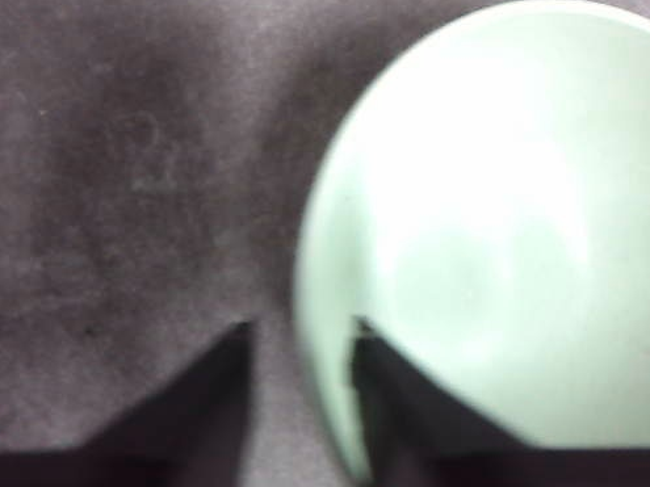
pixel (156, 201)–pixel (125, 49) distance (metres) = 0.046
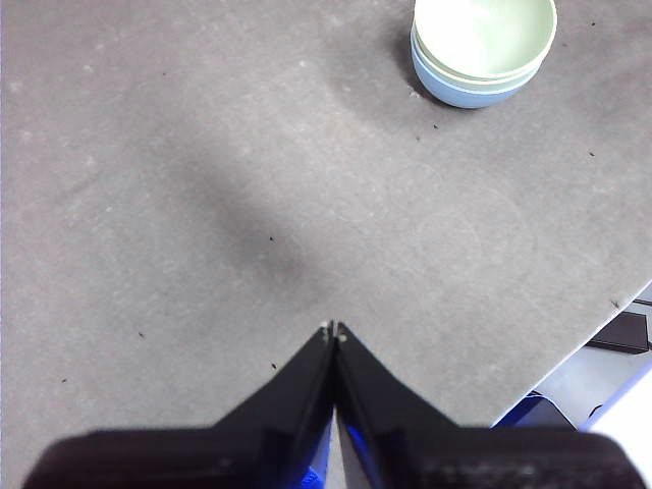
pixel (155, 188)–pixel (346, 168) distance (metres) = 0.199
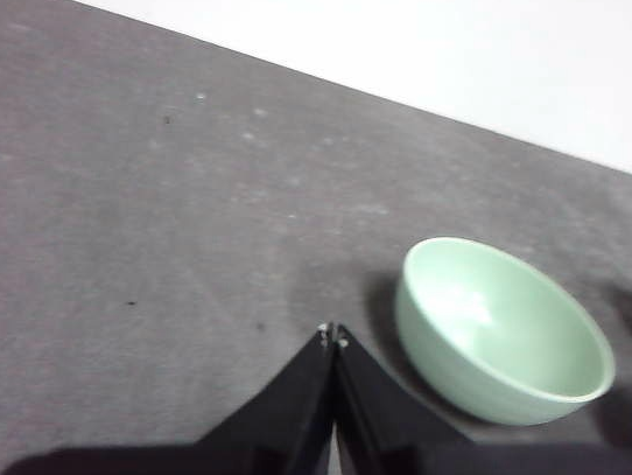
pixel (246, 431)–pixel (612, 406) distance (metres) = 0.387
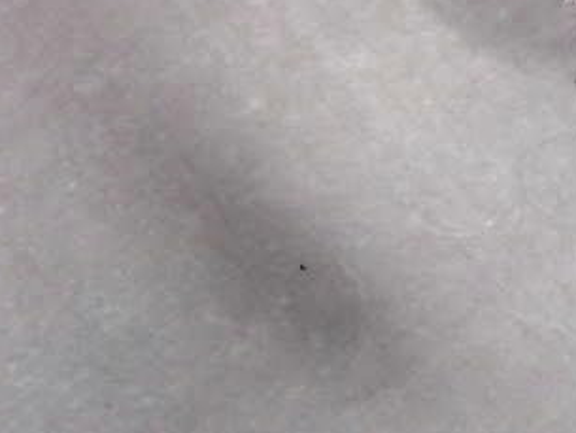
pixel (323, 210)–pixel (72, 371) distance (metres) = 0.153
